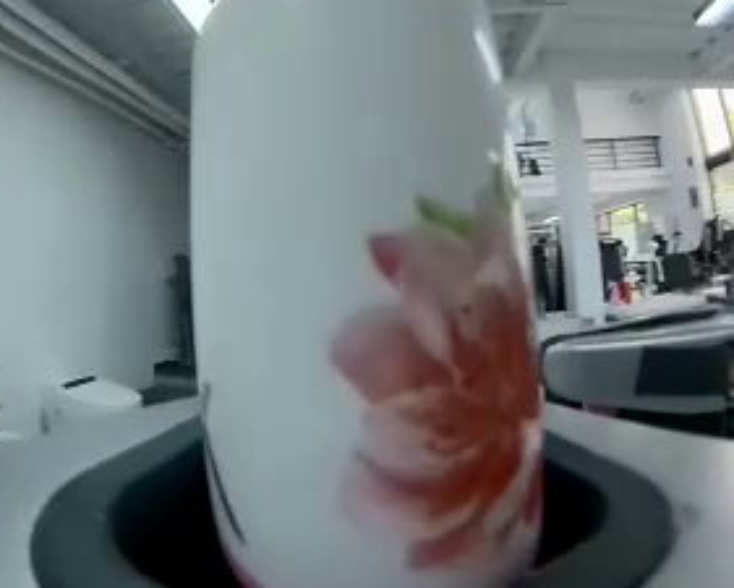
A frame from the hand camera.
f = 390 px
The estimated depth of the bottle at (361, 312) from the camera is 0.05 meters.
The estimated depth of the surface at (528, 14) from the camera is 2.19 meters.
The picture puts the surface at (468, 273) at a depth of 0.05 meters.
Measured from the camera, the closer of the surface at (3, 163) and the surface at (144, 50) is the surface at (3, 163).
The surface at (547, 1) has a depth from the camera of 1.91 meters.
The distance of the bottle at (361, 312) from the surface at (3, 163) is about 2.94 meters.
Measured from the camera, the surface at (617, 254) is 3.22 meters away.
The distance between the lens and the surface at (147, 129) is 3.16 meters.
